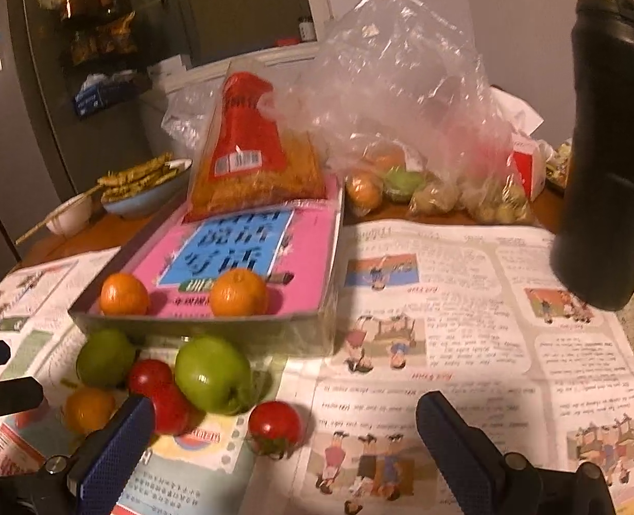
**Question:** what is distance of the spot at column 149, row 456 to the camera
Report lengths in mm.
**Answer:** 141

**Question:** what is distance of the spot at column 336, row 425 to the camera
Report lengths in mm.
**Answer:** 156

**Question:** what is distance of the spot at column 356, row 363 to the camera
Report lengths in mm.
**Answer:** 189

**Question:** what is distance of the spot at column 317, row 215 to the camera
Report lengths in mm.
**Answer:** 354

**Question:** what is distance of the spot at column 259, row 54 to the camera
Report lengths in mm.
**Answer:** 1143

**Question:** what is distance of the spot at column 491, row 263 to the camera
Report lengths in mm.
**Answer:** 260

